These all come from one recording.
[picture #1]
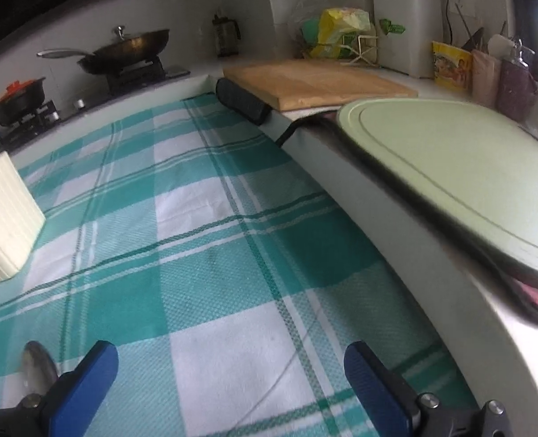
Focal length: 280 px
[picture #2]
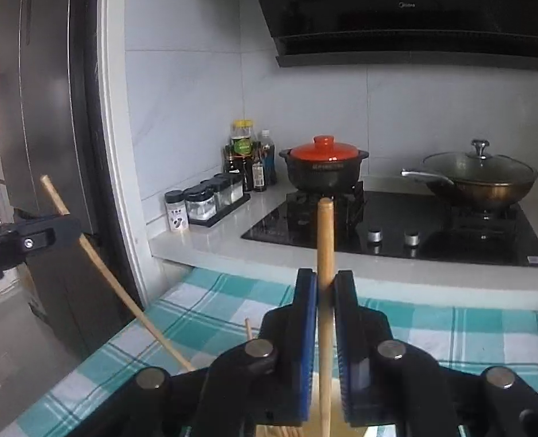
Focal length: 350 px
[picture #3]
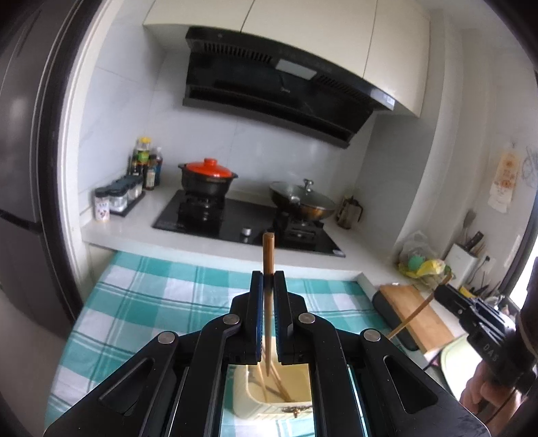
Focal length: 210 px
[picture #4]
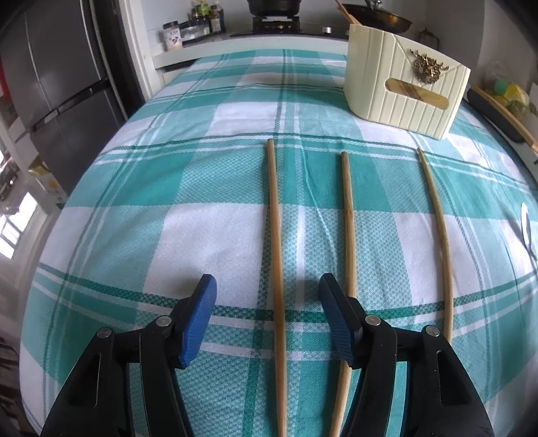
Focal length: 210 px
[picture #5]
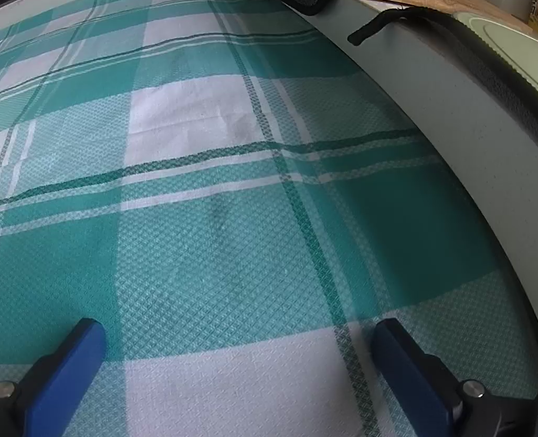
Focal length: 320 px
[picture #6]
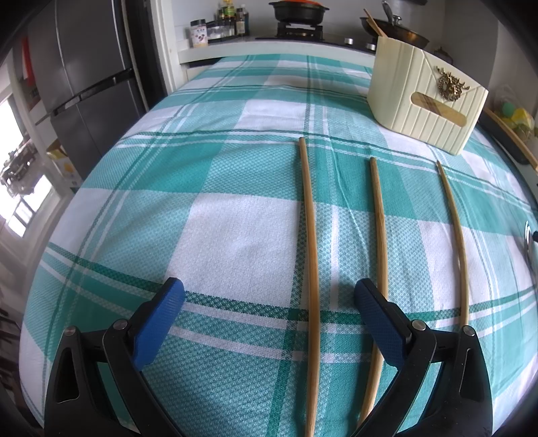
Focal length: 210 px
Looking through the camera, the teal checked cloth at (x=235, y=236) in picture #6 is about 0.133 metres away.
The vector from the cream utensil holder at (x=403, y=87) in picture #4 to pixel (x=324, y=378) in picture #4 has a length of 0.295 metres.
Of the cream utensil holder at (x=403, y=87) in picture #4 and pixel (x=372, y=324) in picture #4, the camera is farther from the cream utensil holder at (x=403, y=87) in picture #4.
